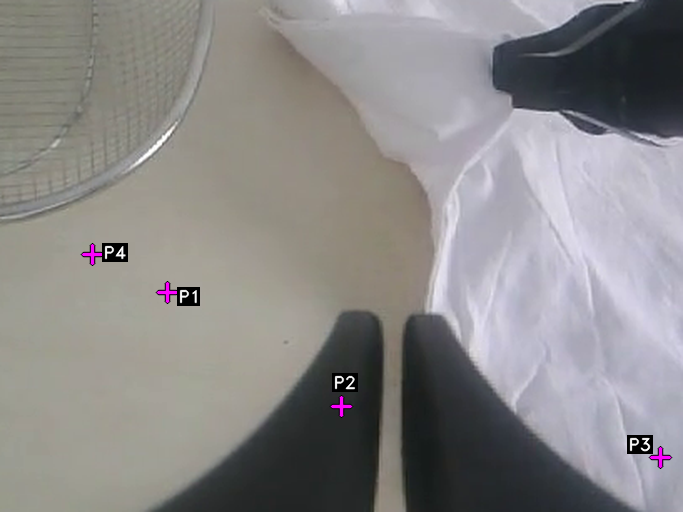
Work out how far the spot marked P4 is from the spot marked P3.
~297 mm
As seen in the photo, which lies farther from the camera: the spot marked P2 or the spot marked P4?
the spot marked P4
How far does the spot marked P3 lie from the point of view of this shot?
~423 mm
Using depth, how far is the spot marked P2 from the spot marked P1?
~302 mm
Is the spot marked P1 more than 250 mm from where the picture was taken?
yep
